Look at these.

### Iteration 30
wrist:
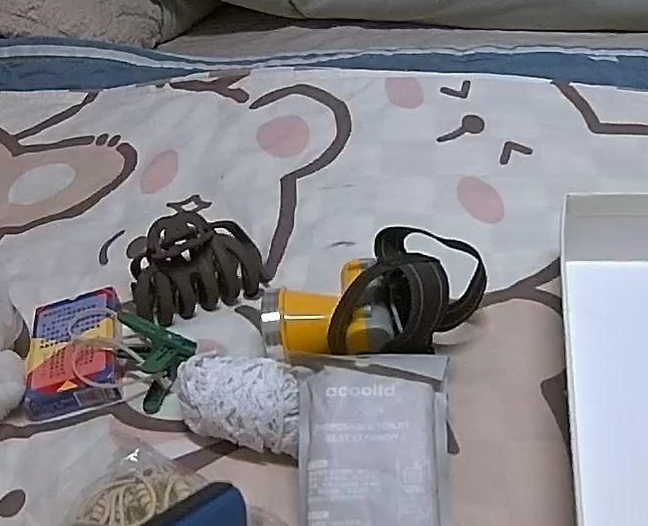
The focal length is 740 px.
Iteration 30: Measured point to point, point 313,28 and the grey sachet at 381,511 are 589 mm apart.

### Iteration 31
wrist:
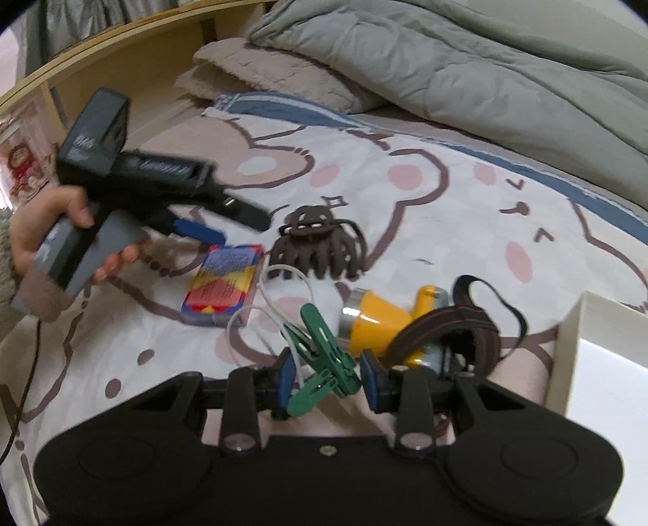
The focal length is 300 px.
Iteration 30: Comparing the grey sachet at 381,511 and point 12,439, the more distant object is point 12,439.

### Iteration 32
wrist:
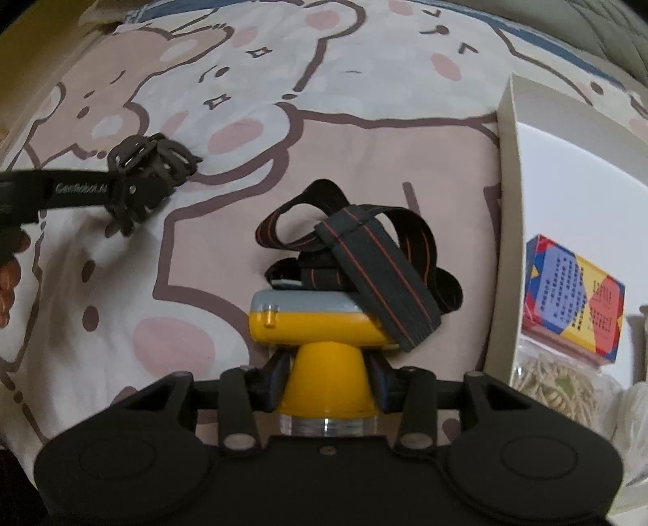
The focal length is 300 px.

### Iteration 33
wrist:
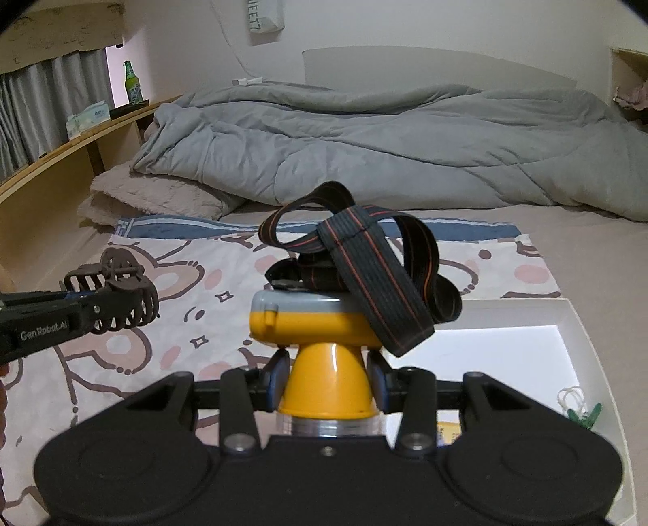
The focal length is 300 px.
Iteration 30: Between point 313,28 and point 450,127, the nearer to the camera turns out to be point 450,127.
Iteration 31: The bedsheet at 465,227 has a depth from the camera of 285 mm.
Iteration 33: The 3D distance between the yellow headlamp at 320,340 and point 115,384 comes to 394 mm.
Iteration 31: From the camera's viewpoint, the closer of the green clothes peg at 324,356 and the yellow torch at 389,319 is the green clothes peg.
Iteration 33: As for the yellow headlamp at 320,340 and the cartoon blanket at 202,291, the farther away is the cartoon blanket.
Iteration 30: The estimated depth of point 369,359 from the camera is 354 mm.
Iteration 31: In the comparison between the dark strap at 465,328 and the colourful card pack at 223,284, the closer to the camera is the dark strap.
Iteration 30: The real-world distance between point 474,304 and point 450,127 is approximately 197 mm.
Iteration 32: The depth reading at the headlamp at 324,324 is 117 mm.
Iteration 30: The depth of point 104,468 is 373 mm.
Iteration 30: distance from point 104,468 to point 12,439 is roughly 71 mm
